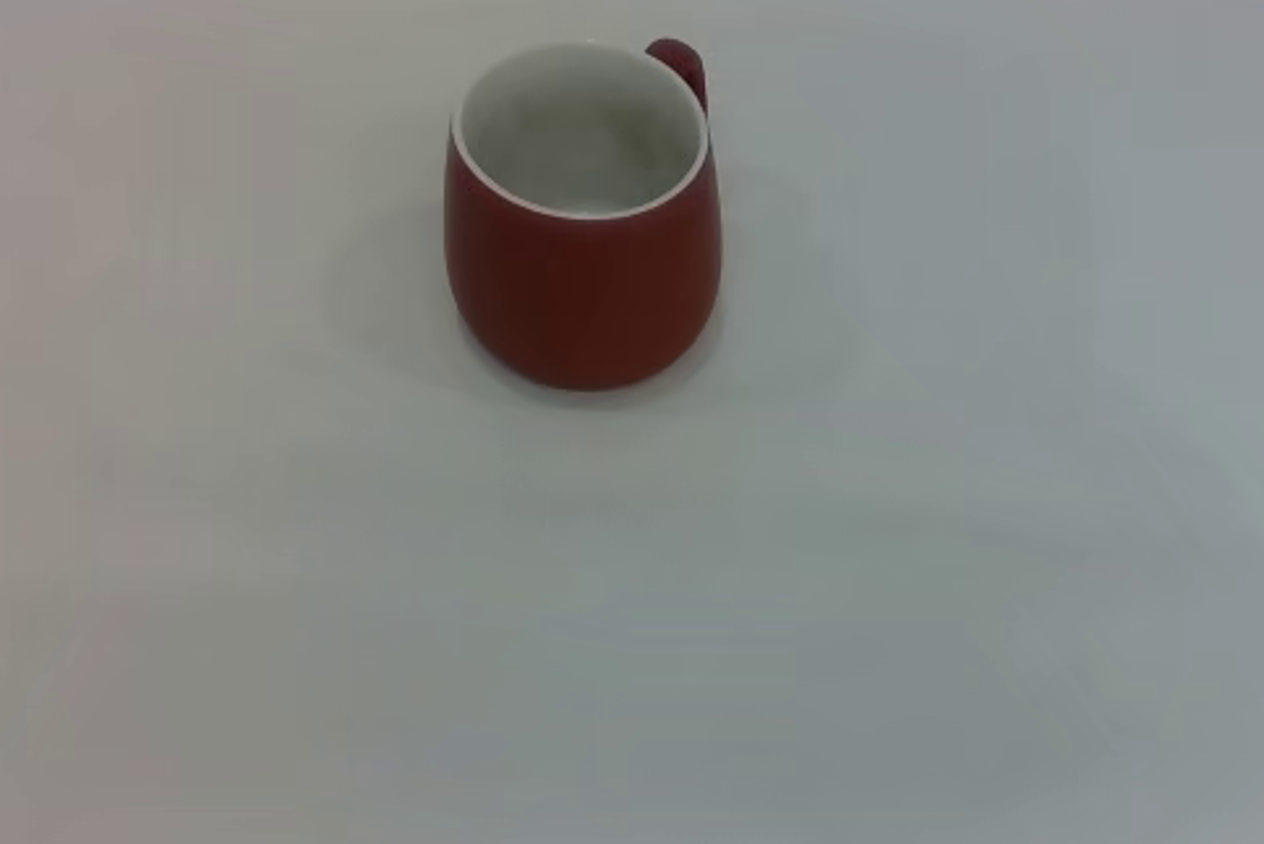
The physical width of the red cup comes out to 4 inches.
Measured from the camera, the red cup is 19 inches away.
